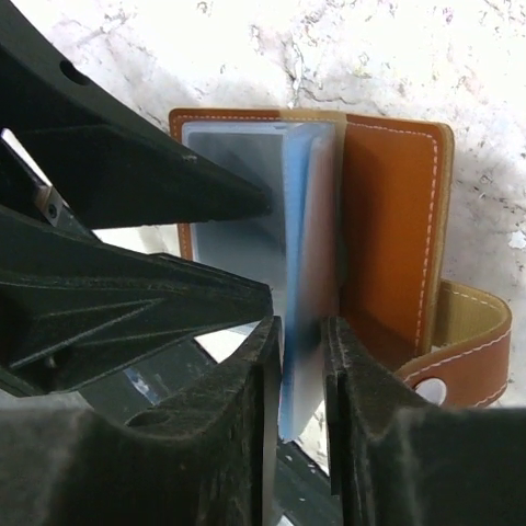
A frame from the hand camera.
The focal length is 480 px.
Side of the wallet seen at <430, 323> with respect to the end effector: left or right? -> Right
